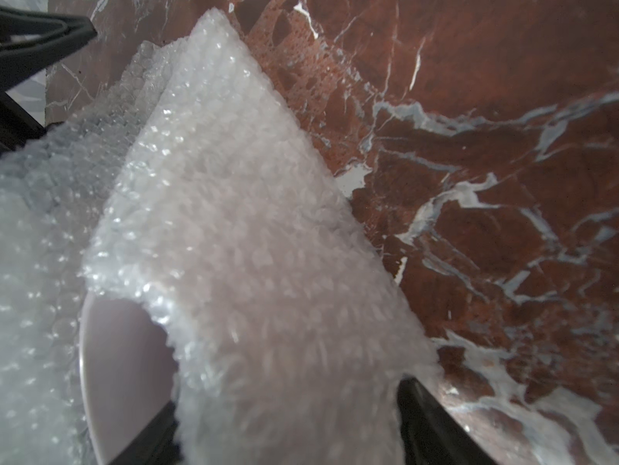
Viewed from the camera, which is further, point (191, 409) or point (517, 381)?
point (517, 381)

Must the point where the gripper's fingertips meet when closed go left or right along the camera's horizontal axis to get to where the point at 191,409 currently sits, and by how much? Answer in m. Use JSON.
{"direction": "left", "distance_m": 0.026}

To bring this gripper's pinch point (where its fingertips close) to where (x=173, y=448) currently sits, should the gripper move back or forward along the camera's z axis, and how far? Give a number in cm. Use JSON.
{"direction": "back", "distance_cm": 2.8}

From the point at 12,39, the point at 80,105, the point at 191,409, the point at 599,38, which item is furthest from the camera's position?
the point at 80,105

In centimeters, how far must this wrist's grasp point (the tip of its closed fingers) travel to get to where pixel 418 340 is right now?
5.5

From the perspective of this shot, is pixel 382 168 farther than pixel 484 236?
Yes

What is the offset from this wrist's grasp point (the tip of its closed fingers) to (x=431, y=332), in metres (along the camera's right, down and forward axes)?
(0.056, -0.011, 0.021)

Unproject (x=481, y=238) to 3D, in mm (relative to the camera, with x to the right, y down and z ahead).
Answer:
(69, 2, 107)

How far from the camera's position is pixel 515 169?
0.10 m

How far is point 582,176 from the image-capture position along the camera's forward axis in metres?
0.09

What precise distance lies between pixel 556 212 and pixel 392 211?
0.06 metres

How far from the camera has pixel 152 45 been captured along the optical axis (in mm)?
234

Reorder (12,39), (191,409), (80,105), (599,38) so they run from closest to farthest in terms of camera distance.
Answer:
(191,409), (599,38), (12,39), (80,105)

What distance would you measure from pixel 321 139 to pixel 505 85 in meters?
0.08

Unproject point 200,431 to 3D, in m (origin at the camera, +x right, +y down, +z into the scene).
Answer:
(-0.026, 0.045, 0.061)

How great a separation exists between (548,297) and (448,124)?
0.233 ft

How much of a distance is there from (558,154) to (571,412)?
0.274 ft

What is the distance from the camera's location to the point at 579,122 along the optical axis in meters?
0.09

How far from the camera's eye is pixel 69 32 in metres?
0.15

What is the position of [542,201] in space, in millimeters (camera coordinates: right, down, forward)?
(84, -10, 97)

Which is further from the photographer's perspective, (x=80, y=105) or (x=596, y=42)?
(x=80, y=105)

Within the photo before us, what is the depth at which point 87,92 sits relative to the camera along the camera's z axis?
317mm

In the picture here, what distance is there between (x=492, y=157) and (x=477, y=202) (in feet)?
0.06

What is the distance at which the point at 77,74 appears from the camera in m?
0.33

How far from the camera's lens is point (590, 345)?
0.298 ft

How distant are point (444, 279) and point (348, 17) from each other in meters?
0.13

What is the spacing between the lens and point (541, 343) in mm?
97
